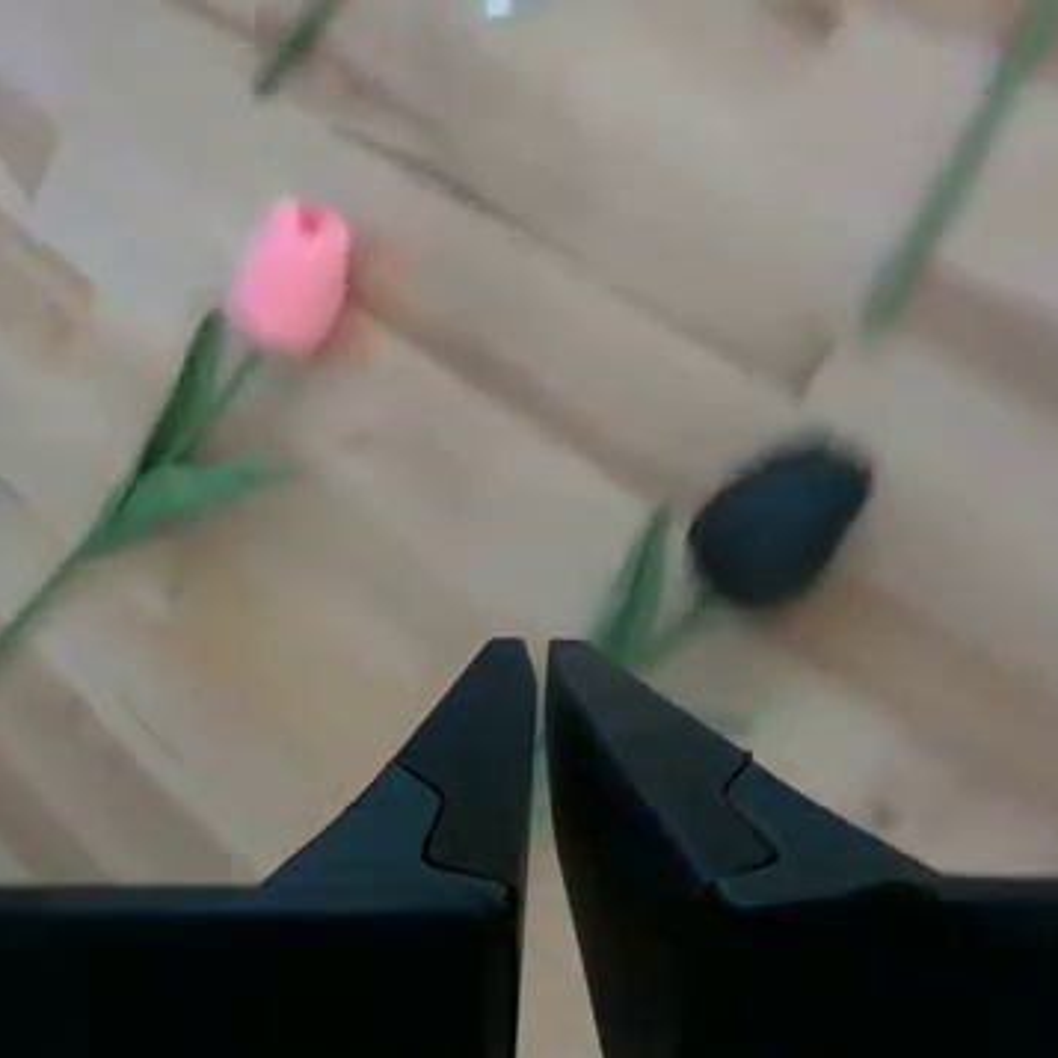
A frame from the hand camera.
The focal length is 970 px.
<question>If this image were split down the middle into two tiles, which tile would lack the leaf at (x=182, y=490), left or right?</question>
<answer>Right.</answer>
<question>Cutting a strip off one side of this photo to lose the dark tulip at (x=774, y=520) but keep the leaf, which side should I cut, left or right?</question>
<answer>Right.</answer>
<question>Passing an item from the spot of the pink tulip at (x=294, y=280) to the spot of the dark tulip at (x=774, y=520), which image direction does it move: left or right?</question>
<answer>Right.</answer>
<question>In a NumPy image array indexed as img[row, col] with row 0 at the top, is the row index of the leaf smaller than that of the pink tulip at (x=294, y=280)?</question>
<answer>No.</answer>
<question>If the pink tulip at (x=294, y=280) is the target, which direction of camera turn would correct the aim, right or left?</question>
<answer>Left.</answer>
